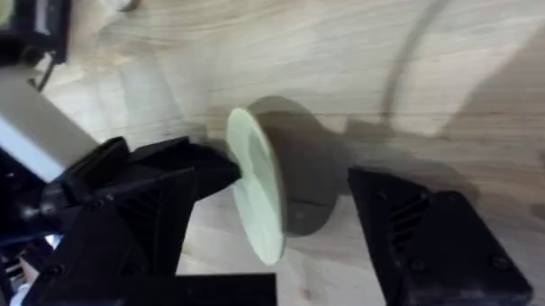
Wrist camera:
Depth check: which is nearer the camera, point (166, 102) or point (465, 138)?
The closer one is point (465, 138).

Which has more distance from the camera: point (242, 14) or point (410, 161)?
Point (242, 14) is farther.

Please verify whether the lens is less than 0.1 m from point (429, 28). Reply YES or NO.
NO

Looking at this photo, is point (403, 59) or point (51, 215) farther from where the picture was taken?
It would be point (51, 215).

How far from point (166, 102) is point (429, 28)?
Around 0.252 m, point to point.

